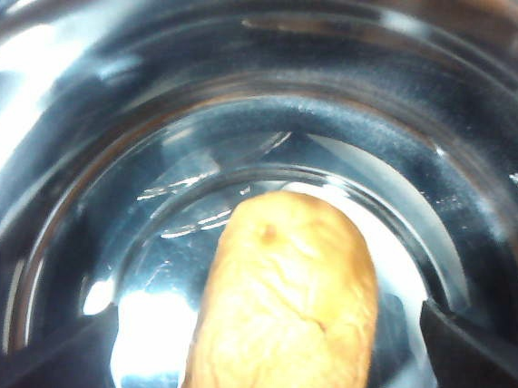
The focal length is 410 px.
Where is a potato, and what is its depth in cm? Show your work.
Location: (278, 358)
Edge pixels: (202, 308), (373, 334)
Apparent span = √((373 − 202)² + (334 − 308)²) = 173 px
True span ≈ 4.5 cm
Distance = focal length × true span / apparent span = 410 × 4.5 / 173 = 10.7 cm
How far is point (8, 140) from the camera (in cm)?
9.6
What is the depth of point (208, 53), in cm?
11.2
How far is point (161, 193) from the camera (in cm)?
15.3
